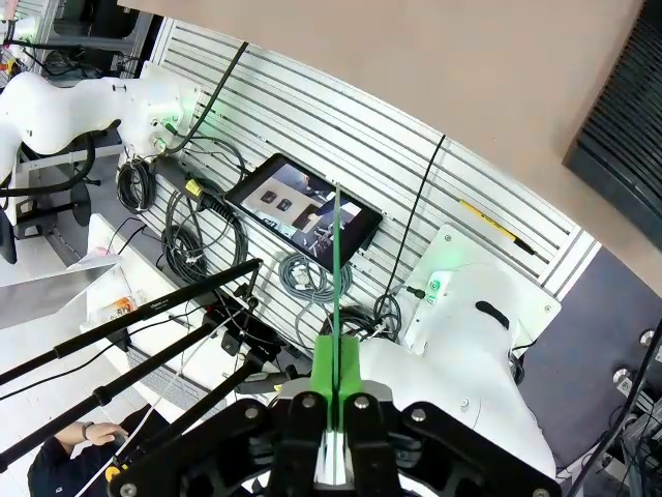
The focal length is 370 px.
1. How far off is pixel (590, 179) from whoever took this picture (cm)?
32.7 centimetres
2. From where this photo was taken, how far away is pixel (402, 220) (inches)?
24.6 inches
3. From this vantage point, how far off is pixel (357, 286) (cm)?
69.9 centimetres
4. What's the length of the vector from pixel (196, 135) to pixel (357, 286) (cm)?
48.2 centimetres
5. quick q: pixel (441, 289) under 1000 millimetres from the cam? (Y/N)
Y
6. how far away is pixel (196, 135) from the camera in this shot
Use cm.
75.5 centimetres
